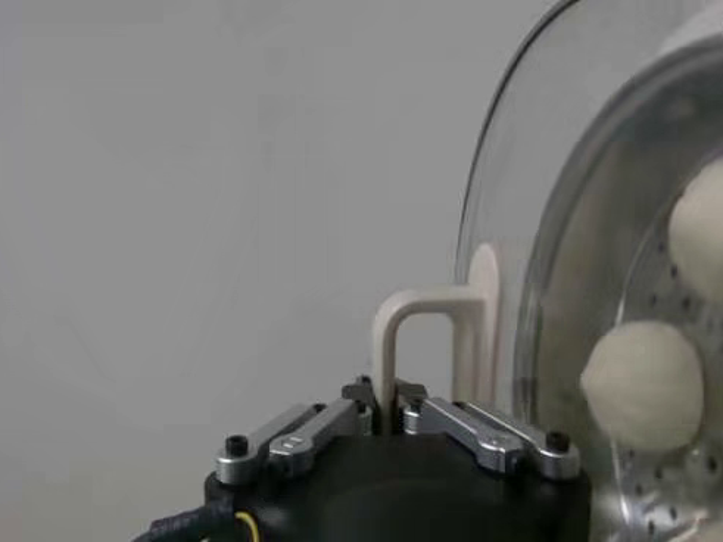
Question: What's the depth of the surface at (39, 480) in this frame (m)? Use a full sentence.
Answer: Measured from the camera, the surface at (39, 480) is 0.553 m away.

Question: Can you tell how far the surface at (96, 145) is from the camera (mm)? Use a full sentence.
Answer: The surface at (96, 145) is at a depth of 543 mm.

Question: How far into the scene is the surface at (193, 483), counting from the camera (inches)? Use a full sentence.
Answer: From the viewpoint of this photo, the surface at (193, 483) is 21.6 in away.

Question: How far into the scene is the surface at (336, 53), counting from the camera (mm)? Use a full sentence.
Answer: From where the picture was taken, the surface at (336, 53) is about 540 mm away.

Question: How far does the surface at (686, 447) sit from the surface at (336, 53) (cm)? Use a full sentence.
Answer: Taking depth into account, the surface at (336, 53) and the surface at (686, 447) are 48.3 cm apart.

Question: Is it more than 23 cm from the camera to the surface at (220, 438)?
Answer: Yes.

